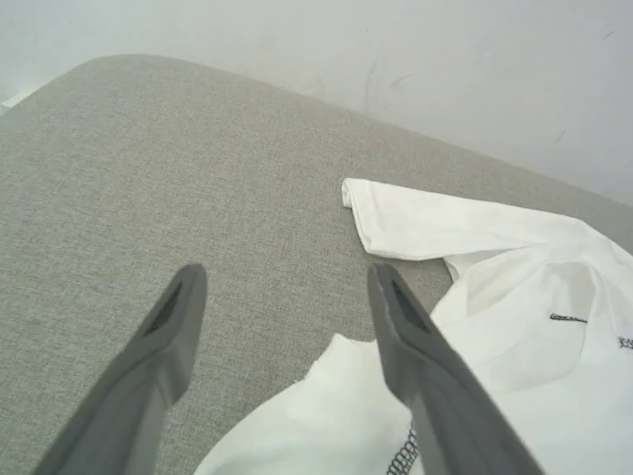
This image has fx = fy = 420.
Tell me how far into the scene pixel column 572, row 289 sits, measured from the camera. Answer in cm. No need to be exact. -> 24 cm
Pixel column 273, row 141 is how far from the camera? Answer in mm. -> 336 mm
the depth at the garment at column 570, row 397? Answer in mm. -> 191 mm
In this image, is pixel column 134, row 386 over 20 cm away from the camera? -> No
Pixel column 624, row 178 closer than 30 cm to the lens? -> No
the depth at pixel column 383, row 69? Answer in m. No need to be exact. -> 0.54 m
